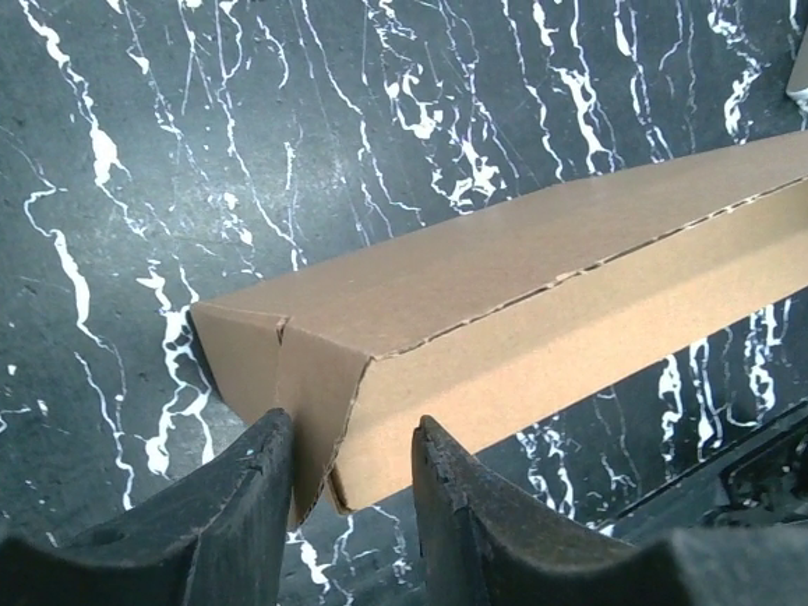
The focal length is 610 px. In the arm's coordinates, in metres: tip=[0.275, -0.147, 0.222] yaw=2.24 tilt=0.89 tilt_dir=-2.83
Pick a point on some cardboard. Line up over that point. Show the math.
Cardboard: pixel (479, 356)
Going straight down, the gripper lands at: (216, 356)
Error right in the image ≈ 0.056 m
Error up in the image ≈ 0.009 m
Image right, in the arm's axes = (cos(yaw), sin(yaw)) = (cos(2.24), sin(2.24)) = (-0.620, 0.784)
Image up, in the arm's axes = (-sin(yaw), cos(yaw)) = (-0.784, -0.620)
Move = error right · image right + error up · image up = 0.056 · (-0.620, 0.784) + 0.009 · (-0.784, -0.620) = (-0.042, 0.038) m
New position = tip + move = (0.275, -0.147) + (-0.042, 0.038) = (0.233, -0.109) m
Length of the move = √((-0.042)² + 0.038²) = 0.057 m
Lined up before moving (within 0.02 m)? 0.057 ≥ 0.02, so no
